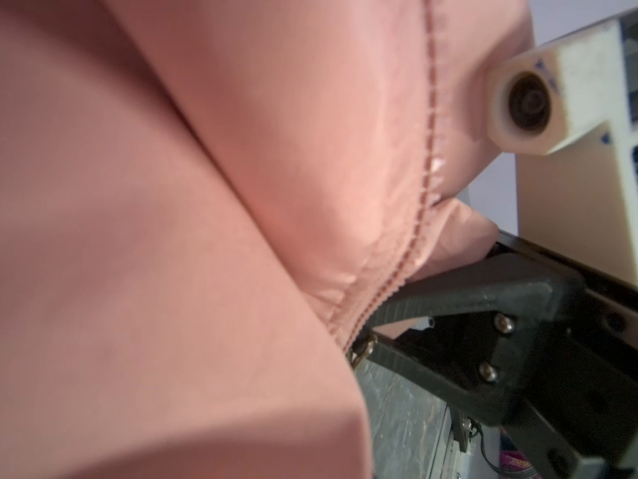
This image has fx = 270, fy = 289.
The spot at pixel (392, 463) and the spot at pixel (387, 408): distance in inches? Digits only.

1.3

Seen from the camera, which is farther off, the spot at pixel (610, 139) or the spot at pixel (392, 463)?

spot at pixel (392, 463)

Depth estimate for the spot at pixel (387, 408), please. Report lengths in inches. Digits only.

6.6

